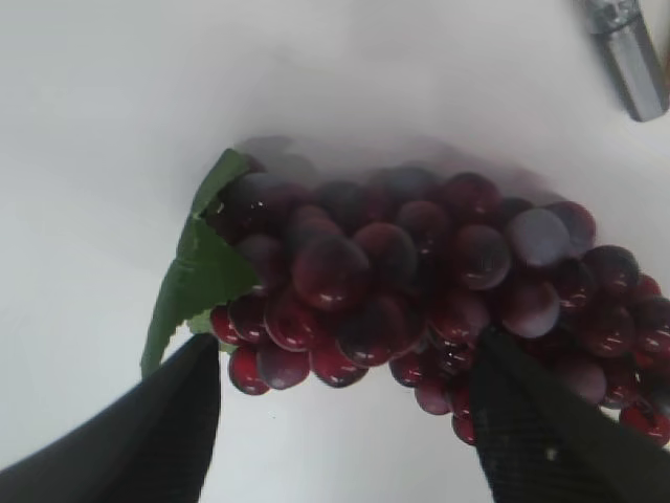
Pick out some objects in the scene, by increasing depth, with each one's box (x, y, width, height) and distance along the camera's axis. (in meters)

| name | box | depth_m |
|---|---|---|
| red grape bunch | [207, 167, 463, 278] | 0.129 |
| silver metal cylinder | [581, 0, 89, 122] | 0.142 |

